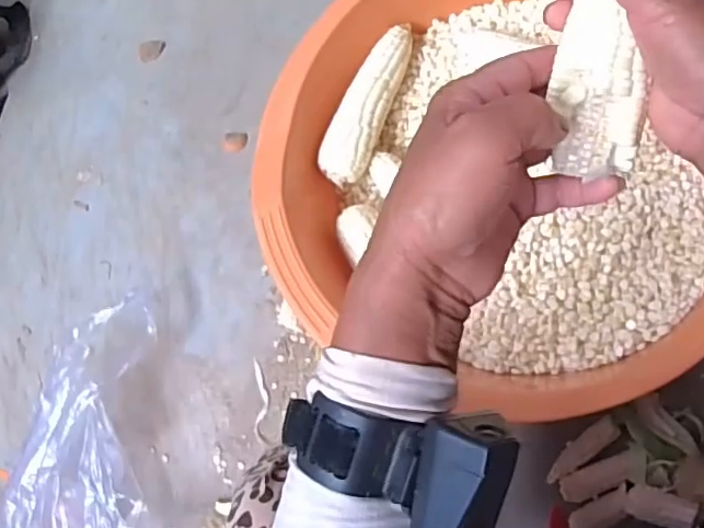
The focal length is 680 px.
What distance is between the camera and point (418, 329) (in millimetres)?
269

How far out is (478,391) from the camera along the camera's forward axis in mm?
635

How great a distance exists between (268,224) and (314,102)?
142 mm

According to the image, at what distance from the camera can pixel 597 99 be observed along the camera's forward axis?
279 millimetres

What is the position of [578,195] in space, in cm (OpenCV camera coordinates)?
(10.9, -3.4, 31.3)

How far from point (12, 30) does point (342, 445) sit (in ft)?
3.835

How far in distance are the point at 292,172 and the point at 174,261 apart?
0.326 m

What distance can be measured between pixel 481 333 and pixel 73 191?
2.284 ft

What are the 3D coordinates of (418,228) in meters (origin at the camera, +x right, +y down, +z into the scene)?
(0.025, -0.013, 0.254)

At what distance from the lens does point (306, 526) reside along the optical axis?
0.893ft

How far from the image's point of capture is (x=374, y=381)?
0.874 feet

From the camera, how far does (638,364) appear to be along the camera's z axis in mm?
568

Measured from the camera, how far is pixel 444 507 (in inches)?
9.74

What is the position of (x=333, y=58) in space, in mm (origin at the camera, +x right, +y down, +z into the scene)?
(-25, -211, 679)

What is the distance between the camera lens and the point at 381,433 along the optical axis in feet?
0.878

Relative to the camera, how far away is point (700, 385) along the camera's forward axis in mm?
648
